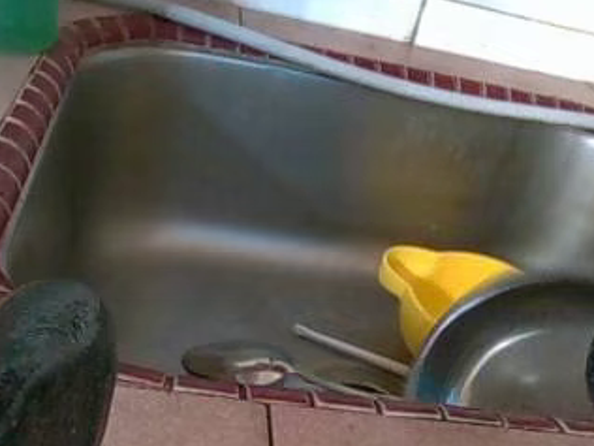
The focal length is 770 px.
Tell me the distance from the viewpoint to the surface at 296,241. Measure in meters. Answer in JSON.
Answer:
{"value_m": 0.540}
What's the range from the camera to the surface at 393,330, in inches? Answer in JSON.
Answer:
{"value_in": 20.1}
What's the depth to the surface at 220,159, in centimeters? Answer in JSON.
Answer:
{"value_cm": 50.4}
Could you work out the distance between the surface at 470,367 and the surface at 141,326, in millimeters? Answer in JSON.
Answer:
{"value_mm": 197}
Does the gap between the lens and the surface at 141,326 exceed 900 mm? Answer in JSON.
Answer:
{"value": false}
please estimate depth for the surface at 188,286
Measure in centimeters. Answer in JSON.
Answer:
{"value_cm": 49.7}
